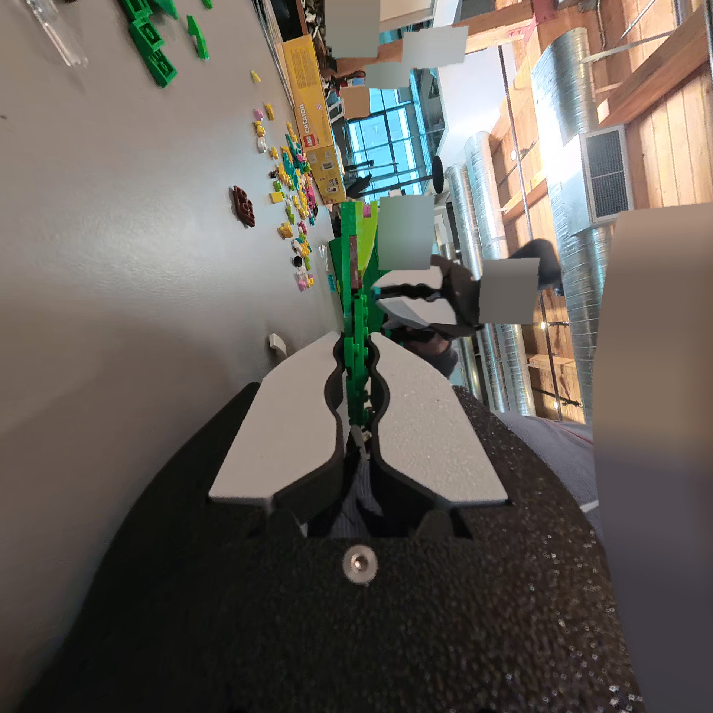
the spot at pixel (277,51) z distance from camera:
443 mm
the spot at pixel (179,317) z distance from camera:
98 mm
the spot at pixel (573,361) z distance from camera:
4017 mm
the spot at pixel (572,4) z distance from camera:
2822 mm
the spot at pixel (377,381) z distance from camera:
98 mm
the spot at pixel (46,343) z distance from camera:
57 mm
